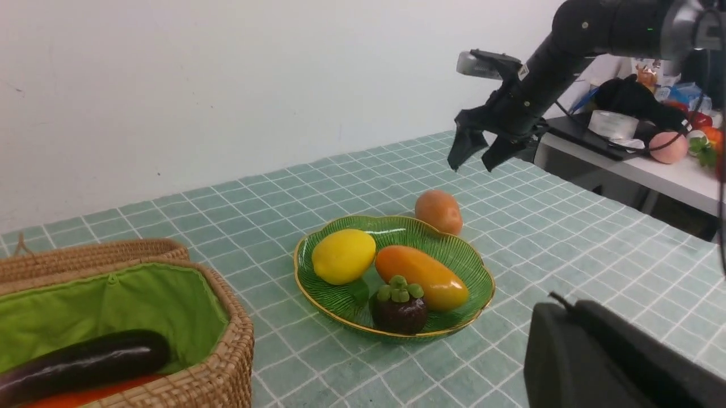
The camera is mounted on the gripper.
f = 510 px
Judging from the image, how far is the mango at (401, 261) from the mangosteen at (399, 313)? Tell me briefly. 0.078 m
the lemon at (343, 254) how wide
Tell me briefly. The lemon at (343, 254): about 0.076 m.
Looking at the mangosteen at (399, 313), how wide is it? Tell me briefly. Approximately 0.059 m.
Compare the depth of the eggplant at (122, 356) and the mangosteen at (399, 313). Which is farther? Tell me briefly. The mangosteen is deeper.
